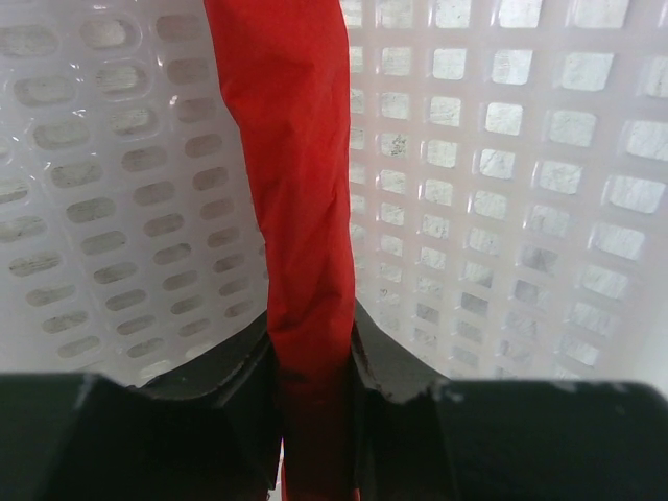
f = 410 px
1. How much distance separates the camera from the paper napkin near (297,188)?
Approximately 7.7 cm.
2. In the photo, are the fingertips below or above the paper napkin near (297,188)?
Below.
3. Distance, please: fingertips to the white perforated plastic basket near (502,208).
Approximately 7.4 cm.
